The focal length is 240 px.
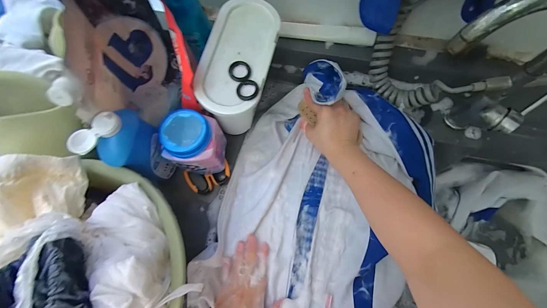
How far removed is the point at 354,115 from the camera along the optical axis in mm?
432

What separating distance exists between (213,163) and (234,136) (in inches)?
4.02

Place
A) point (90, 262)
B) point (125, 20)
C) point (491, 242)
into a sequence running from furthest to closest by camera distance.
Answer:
point (491, 242) > point (125, 20) > point (90, 262)

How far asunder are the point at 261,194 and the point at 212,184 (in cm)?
9.7

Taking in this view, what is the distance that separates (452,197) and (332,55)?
0.502m

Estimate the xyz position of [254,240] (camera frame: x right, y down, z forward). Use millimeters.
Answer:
(-36, 161, 436)

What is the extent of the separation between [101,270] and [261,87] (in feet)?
0.984

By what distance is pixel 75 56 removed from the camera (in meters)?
0.255

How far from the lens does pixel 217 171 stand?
460 mm

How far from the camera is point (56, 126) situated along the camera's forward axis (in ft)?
1.046

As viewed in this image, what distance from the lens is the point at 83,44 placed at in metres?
0.270

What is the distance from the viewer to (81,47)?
10.46 inches

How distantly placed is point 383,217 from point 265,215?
0.216m

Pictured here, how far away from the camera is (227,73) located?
362 millimetres

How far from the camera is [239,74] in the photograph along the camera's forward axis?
36.2 centimetres

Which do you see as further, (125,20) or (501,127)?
(501,127)

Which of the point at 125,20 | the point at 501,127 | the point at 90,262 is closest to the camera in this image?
the point at 90,262

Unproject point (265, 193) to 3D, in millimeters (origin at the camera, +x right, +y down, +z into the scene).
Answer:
(-16, 78, 464)

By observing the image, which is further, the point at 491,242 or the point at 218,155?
the point at 491,242

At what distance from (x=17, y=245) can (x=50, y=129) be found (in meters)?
0.145

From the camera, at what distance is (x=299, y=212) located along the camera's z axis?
17.91 inches

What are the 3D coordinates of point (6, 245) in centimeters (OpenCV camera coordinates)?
(-29.9, 10.3, 26.3)

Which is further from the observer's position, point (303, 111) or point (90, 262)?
point (303, 111)
